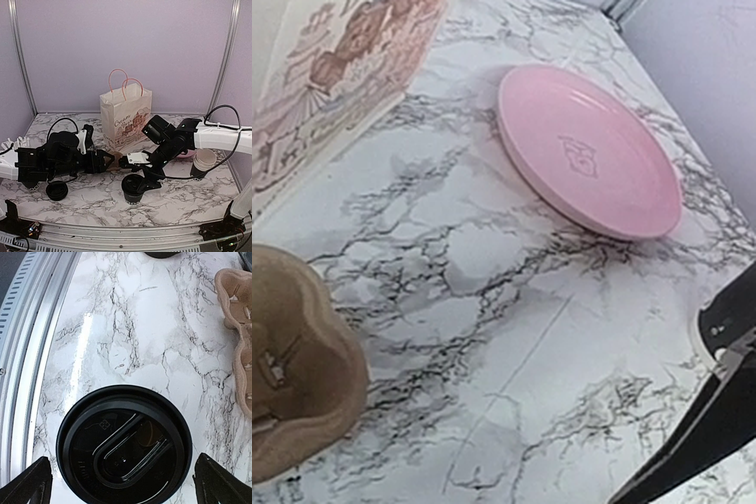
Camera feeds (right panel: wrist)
- distance between the paper bag at [263, 40] and the pink plate at [589, 154]: 374 mm
- the paper bag at [263, 40] depth (from camera): 196 mm
- camera depth of the pink plate at [589, 154]: 530 mm
- pixel [565, 2] camera range: 731 mm
- camera proximity pixel [656, 420] vs pixel [296, 365]: pixel [296, 365]
- camera depth of pixel [456, 446]: 309 mm
